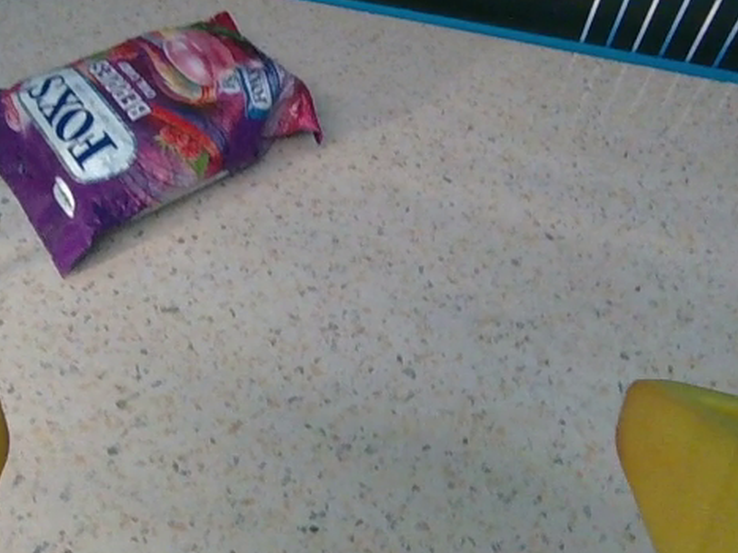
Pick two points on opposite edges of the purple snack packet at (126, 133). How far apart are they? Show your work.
Real span ~ 14.4 cm
Endpoints: (14, 192), (269, 59)
Apparent span = sqrt((269 - 14)**2 + (192 - 59)**2) = 288 px
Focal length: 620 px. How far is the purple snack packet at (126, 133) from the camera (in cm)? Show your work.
Depth = focal length * real span / apparent span = 620 * 14.4 / 288 = 31.0 cm
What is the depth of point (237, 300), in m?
0.264
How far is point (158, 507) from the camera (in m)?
0.204
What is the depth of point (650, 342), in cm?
25.7
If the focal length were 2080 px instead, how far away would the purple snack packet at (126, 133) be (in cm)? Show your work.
Depth = focal length * real span / apparent span = 2080 * 14.4 / 288 = 104.0 cm
